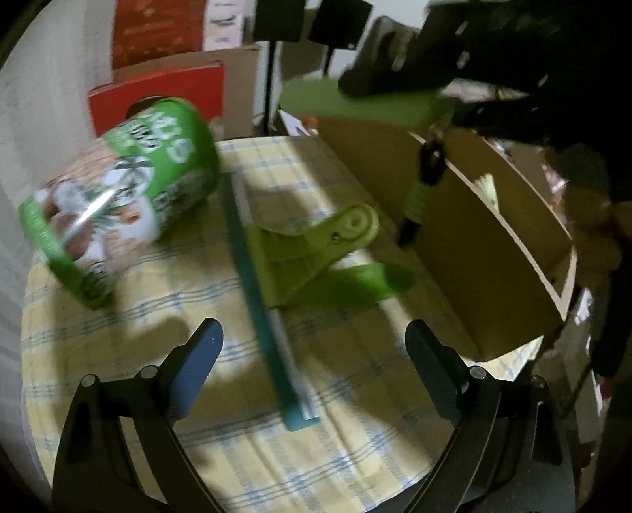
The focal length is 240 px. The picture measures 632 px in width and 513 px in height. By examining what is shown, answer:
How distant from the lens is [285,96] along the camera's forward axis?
5.37 inches

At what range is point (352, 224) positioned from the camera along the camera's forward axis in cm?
18.1

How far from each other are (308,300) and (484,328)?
0.508ft

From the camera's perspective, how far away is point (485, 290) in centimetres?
16.1

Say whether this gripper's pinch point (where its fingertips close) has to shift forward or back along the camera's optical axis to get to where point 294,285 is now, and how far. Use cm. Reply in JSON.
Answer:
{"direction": "forward", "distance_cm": 4.5}

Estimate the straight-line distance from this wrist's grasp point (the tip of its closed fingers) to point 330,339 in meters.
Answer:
0.040

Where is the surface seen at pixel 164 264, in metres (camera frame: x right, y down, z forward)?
(-0.117, 0.008, 0.165)

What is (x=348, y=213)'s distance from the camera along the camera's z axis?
18.6 centimetres

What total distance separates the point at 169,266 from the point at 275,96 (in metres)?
0.995

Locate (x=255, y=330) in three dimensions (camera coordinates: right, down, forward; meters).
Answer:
(-0.039, 0.050, 0.152)

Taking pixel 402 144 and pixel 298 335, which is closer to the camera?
pixel 298 335

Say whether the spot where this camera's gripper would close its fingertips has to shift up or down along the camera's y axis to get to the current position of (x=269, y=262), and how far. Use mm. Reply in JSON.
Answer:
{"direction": "up", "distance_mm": 29}

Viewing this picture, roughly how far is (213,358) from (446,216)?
195 mm

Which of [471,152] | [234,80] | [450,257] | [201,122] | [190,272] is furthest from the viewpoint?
[234,80]

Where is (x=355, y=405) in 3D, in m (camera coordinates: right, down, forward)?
(0.027, 0.098, 0.135)

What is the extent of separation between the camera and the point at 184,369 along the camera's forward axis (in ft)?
0.236

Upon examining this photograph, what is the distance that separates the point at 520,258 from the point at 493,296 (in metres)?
0.041

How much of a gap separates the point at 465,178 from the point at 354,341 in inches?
6.03

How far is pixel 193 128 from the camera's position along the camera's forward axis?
0.458 ft

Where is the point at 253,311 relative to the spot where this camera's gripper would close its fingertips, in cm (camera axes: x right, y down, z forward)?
(-4.1, 0.4, 2.8)

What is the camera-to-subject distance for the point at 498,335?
15.3 cm

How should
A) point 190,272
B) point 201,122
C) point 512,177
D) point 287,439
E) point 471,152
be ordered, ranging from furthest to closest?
1. point 471,152
2. point 512,177
3. point 190,272
4. point 201,122
5. point 287,439

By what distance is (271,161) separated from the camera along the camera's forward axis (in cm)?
26.9

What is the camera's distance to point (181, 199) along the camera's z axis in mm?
151

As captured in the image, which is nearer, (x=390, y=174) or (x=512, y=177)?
(x=390, y=174)

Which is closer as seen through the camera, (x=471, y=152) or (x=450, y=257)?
(x=450, y=257)

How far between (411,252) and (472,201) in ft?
0.284
